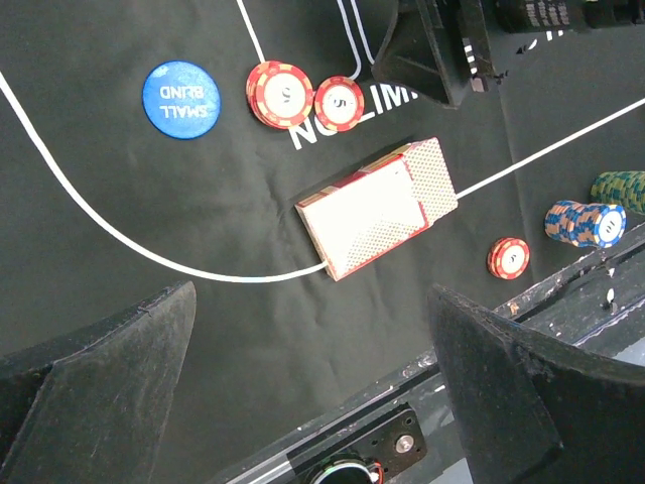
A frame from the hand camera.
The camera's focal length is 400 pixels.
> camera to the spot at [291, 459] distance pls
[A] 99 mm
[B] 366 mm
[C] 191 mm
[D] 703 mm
B
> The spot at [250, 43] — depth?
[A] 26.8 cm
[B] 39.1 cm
A
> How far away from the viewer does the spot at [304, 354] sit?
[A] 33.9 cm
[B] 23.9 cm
A
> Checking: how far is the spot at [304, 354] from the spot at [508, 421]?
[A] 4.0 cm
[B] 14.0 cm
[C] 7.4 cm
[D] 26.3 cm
D
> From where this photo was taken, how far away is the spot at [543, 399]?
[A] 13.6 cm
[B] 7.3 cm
B
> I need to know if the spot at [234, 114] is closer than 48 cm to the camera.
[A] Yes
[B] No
A
